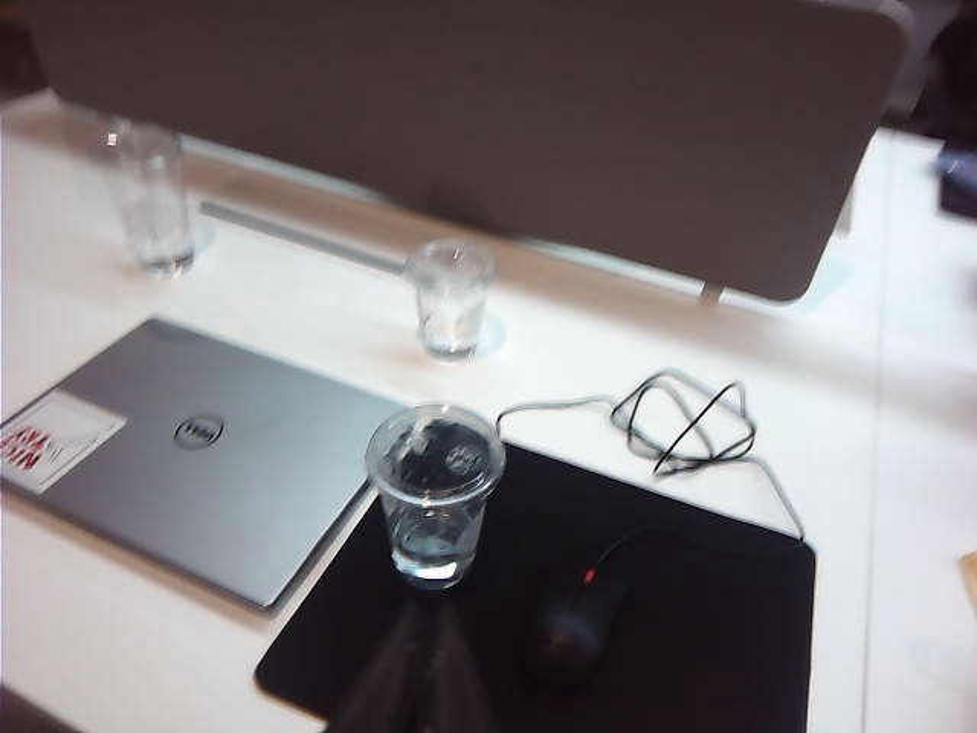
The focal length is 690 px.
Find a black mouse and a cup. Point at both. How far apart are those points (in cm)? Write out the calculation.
Black mouse: pixel (568, 632), depth ≈ 48.4 cm
Cup: pixel (435, 457), depth ≈ 48.2 cm
Gap in the image plane ≈ 15.3 cm
Depth gap = 48.4 - 48.2 = 0.2 cm
Distance = √(gap in the image plane² + depth gap²) = √(15.3² + 0.2²) = 15.3 cm
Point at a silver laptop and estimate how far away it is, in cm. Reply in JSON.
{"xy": [208, 454], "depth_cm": 61.1}
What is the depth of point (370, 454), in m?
0.48
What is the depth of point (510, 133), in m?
0.84
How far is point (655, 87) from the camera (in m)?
0.74
